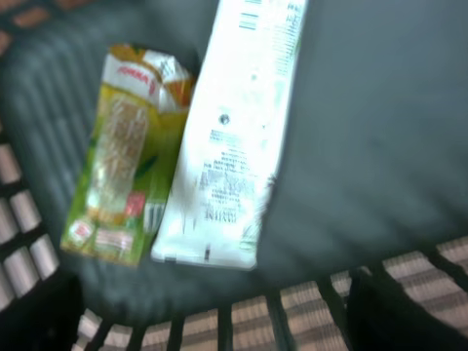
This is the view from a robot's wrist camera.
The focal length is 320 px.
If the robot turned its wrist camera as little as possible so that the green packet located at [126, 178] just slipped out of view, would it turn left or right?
Right
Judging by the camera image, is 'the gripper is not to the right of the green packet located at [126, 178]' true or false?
False
